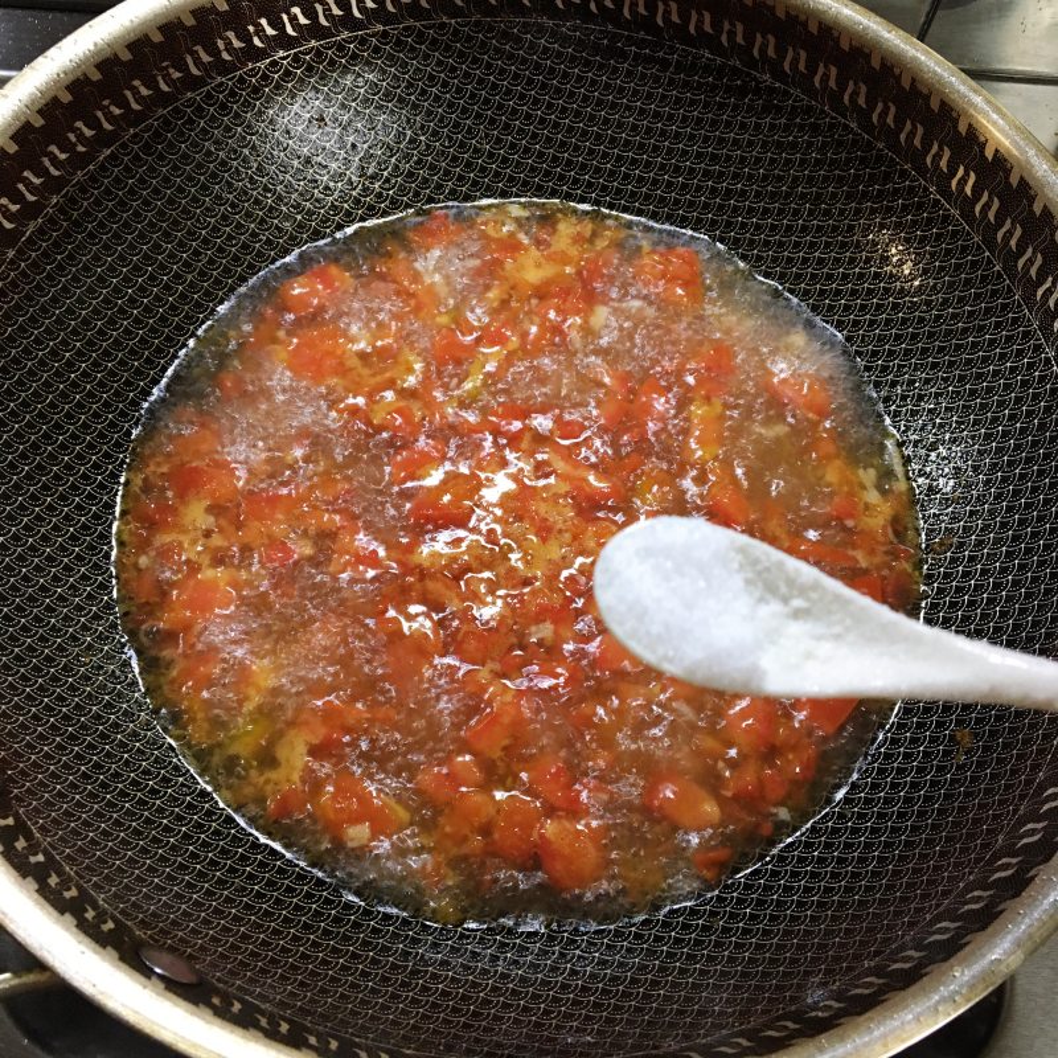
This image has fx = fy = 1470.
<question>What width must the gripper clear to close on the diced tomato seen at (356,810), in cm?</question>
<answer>1.6 centimeters</answer>
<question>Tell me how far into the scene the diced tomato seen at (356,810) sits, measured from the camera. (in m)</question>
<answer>0.373 meters</answer>
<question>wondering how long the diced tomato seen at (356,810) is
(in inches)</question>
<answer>1.0 inches</answer>
